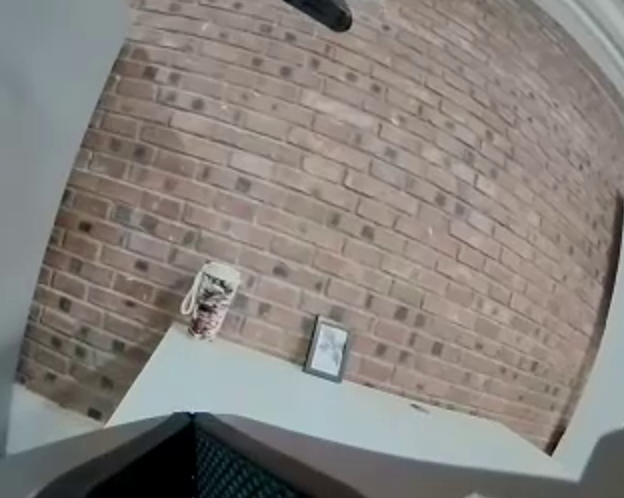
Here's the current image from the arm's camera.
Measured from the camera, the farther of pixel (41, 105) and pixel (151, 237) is pixel (151, 237).
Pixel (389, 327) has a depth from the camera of 34.8 in.
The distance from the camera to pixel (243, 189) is 29.6 in.
